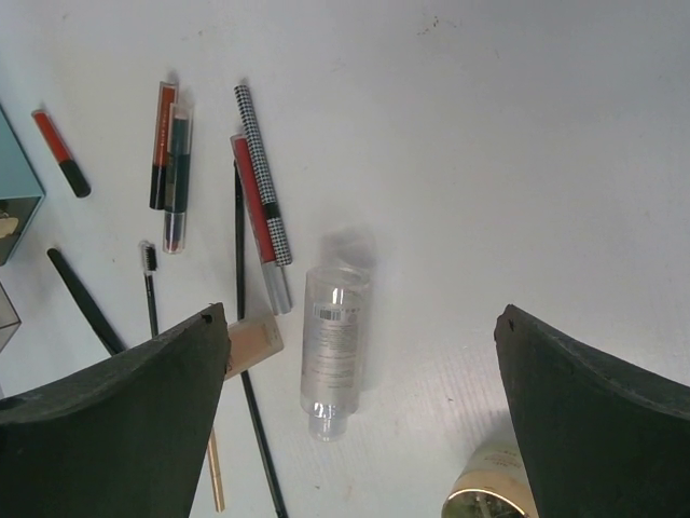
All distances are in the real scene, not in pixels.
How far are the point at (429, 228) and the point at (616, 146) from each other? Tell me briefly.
roughly 10.4 cm
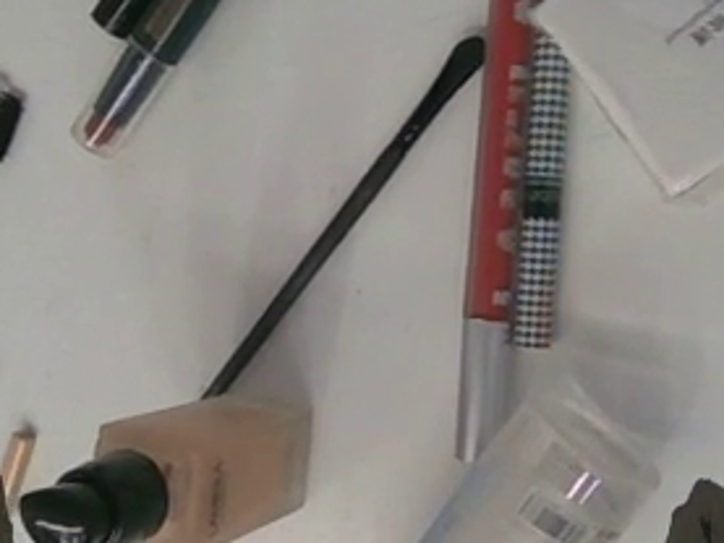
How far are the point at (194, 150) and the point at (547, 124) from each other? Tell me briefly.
roughly 11.2 cm
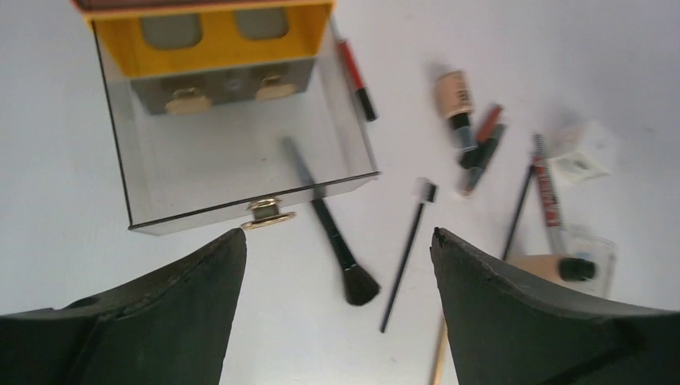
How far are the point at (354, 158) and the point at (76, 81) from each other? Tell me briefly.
roughly 28.8 cm
